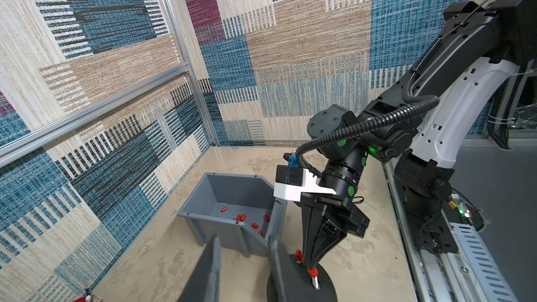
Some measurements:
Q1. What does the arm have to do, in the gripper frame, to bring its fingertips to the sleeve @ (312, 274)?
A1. 10.5 cm right, 24.2 cm down, 12.4 cm forward

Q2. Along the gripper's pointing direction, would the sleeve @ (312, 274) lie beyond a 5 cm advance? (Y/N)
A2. Y

